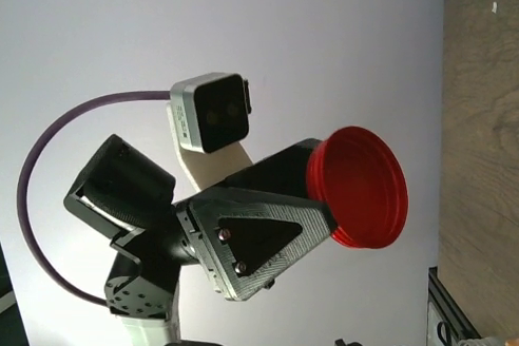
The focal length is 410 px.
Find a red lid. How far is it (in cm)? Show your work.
Pixel: (354, 174)
Edges: (330, 138), (390, 242)
Span in the image = √((390 − 330)² + (242 − 138)²) = 120 px
True span ≈ 6.4 cm
Distance = focal length × true span / span in the image = 410 × 6.4 / 120 = 21.9 cm
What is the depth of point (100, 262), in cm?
90.0
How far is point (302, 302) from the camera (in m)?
0.869
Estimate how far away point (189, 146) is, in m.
0.256
